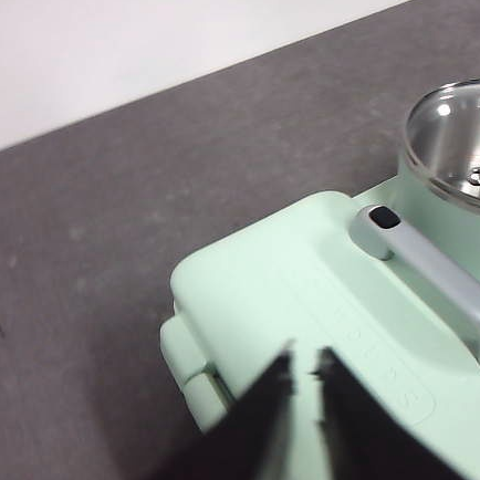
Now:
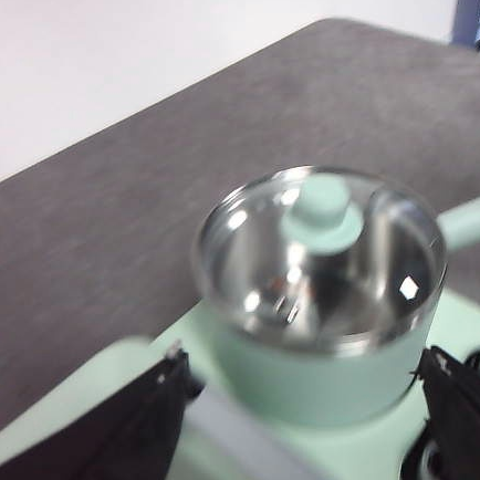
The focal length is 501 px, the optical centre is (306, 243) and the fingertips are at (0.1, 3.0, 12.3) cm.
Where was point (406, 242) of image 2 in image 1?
out of view
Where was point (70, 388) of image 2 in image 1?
[281, 219]
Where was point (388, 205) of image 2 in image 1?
out of view
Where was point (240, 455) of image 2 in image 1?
[426, 267]
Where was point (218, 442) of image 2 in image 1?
[407, 260]
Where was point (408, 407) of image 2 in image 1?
out of view
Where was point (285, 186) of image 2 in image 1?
out of view
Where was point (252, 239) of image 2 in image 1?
[450, 131]
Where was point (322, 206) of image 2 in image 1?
out of view
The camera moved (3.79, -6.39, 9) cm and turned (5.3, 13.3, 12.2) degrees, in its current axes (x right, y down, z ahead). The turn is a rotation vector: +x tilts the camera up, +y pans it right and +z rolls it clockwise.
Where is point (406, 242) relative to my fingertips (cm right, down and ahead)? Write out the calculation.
Match in image 1: out of view, so can't triangulate
Depth ≈ 33.5 cm
Right of the camera = (x - centre x) * depth / focal length = (406 - 306) * 33.5 / 501 = 6.7 cm
Down from the camera = (y - centre y) * depth / focal length = (242 - 243) * 33.5 / 501 = -0.1 cm
Offset = (right, down, depth) - fingertips = (6.7, -0.1, 33.5) - (0.1, 3.0, 12.3) = (6.6, -3.1, 21.2) cm
Is that point where the fingertips would close? no
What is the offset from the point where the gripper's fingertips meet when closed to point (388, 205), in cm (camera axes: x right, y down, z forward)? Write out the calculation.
Match in image 1: out of view, so can't triangulate
Depth ≈ 34.6 cm
Right of the camera = (x - centre x) * depth / focal length = (388 - 306) * 34.6 / 501 = 5.7 cm
Down from the camera = (y - centre y) * depth / focal length = (205 - 243) * 34.6 / 501 = -2.6 cm
Offset = (right, down, depth) - fingertips = (5.7, -2.6, 34.6) - (0.1, 3.0, 12.3) = (5.6, -5.6, 22.3) cm
Is that point where the fingertips would close? no
